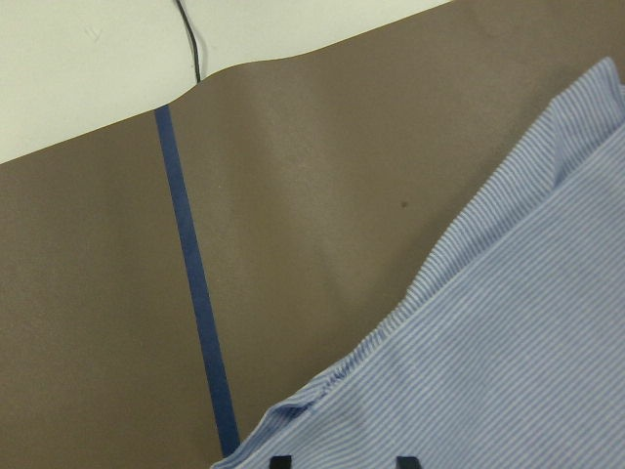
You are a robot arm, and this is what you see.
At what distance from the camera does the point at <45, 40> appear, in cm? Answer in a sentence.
The point at <45, 40> lies at roughly 44.0 centimetres from the camera.
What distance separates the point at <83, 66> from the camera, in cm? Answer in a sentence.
The point at <83, 66> lies at roughly 42.3 centimetres from the camera.
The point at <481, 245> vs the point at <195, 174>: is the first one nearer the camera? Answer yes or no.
yes
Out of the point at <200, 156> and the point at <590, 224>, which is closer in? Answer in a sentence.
Depth-wise, of the point at <200, 156> and the point at <590, 224>, the nearer is the point at <590, 224>.
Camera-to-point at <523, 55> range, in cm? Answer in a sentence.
The z-distance from the camera to the point at <523, 55> is 25.8 centimetres.
